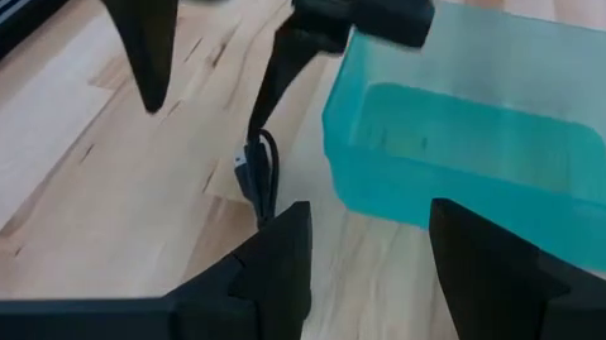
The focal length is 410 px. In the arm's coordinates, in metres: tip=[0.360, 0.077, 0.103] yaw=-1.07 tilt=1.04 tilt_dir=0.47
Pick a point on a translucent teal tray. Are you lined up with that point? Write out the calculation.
Translucent teal tray: at (535, 121)
Where the gripper would land if it went straight down: (343, 333)
Gap right in the image ~ 0.134 m
Gap up in the image ~ 0.139 m
Image right, in the arm's axes = (cos(yaw), sin(yaw)) = (cos(-1.07), sin(-1.07)) = (0.480, -0.877)
Image up, in the arm's axes = (-sin(yaw), cos(yaw)) = (0.877, 0.480)
Move = gap right * image right + gap up * image up = 0.134 * (0.480, -0.877) + 0.139 * (0.877, 0.480) = (0.186, -0.051) m
Target = tip + move = (0.360, 0.077) + (0.186, -0.051) = (0.546, 0.026) m
Distance to move = sqrt(0.186**2 + (-0.051)**2) = 0.193 m
Lined up (within 0.02 m)? 0.193 >= 0.02, so no
